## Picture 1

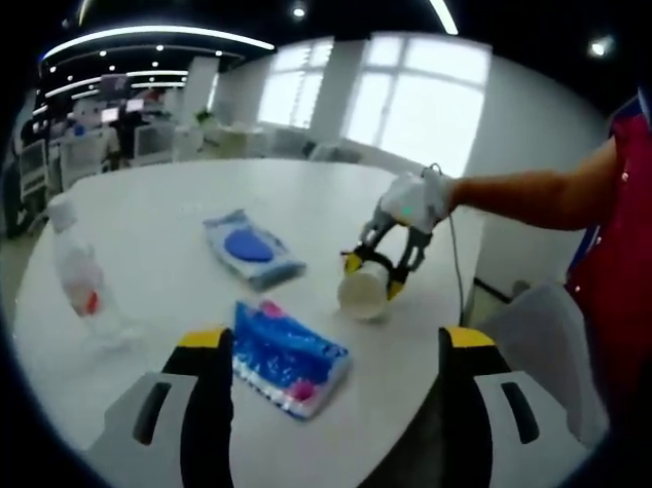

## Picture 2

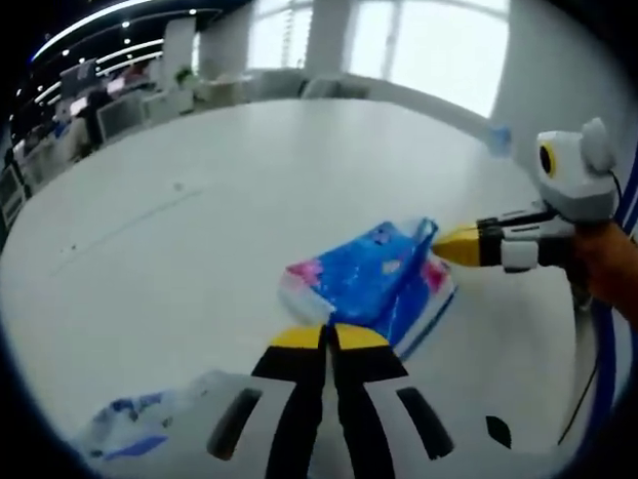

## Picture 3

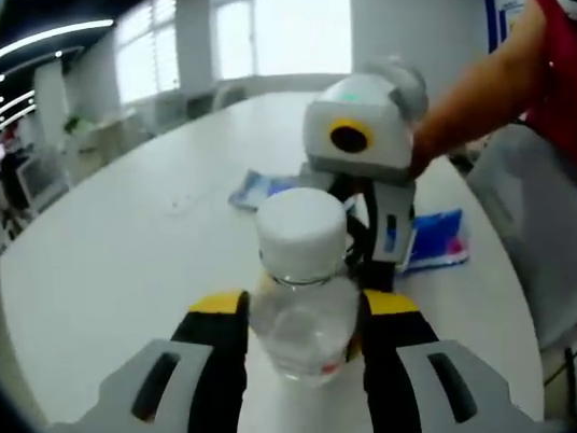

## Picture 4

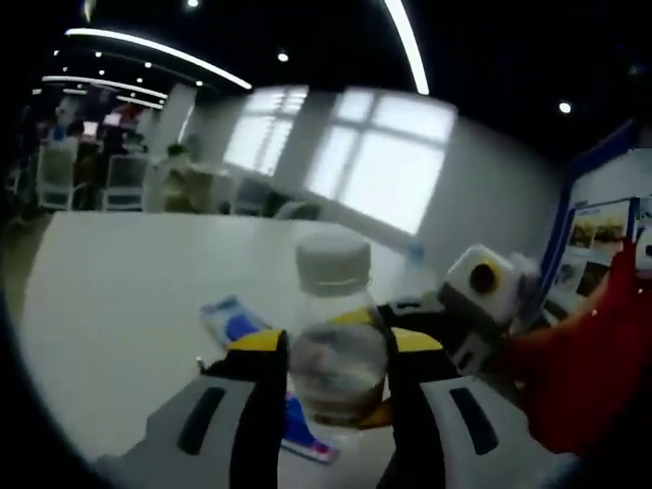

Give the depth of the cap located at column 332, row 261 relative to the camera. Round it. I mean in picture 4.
8 cm
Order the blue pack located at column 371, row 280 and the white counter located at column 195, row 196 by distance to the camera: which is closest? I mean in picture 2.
The blue pack
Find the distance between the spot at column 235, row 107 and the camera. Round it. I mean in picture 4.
392 cm
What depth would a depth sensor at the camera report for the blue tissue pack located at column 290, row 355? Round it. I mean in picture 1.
20 cm
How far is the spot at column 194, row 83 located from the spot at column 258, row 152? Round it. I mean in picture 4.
314 cm
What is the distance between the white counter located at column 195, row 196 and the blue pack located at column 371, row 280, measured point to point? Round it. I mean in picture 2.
24 cm
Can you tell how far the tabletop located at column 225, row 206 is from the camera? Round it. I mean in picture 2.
24 cm
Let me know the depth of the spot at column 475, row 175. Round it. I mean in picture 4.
200 cm
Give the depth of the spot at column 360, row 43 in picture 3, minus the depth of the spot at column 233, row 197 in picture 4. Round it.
-59 cm
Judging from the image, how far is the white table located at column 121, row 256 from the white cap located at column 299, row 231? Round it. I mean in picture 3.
36 cm
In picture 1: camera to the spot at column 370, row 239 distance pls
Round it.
32 cm
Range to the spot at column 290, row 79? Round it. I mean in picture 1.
314 cm
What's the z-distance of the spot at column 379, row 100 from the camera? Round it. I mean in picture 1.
229 cm
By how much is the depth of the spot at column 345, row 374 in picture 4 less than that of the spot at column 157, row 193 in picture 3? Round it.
38 cm
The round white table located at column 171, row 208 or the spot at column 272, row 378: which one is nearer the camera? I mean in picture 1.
The spot at column 272, row 378
